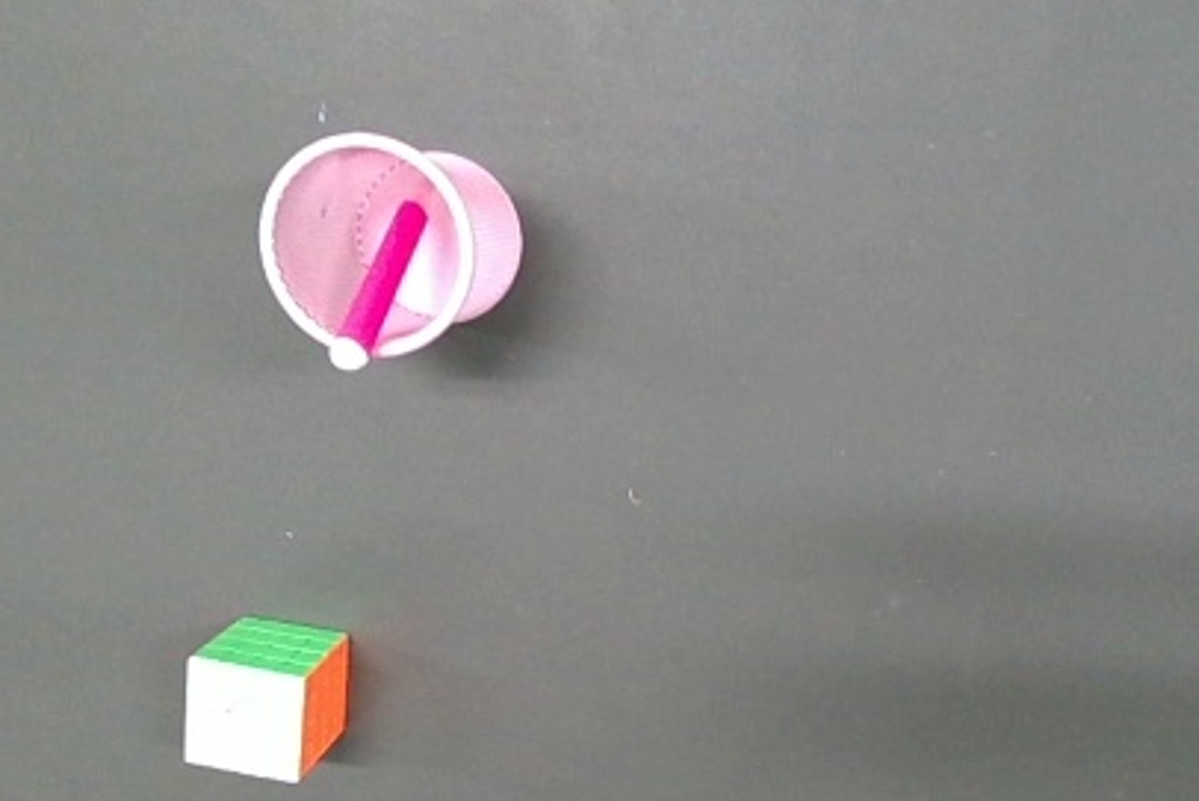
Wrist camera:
> What distance separates the cube puzzle from the camera? A rough figure will do.
around 566 millimetres
> What distance separates the pink marker from the camera? A rough figure will do.
around 463 millimetres
> Ignore everything else; how wide is the cube puzzle? A rough figure will do.
around 83 millimetres
